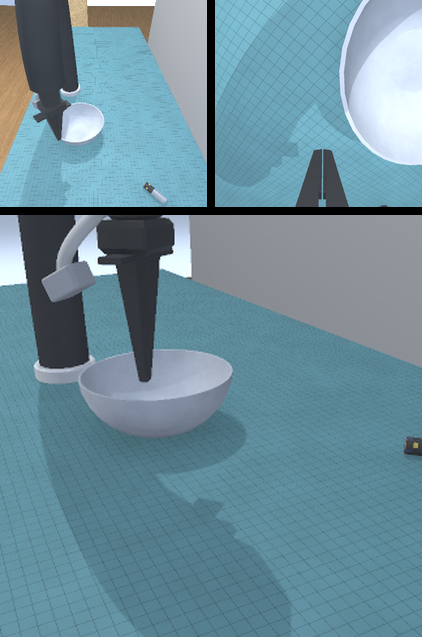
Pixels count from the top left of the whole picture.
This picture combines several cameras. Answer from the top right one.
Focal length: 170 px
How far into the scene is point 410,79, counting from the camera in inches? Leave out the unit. 6.5
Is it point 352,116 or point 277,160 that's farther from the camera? point 277,160
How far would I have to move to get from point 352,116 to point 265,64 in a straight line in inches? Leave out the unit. 4.3
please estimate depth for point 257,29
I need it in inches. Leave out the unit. 6.2
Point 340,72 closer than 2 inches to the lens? no
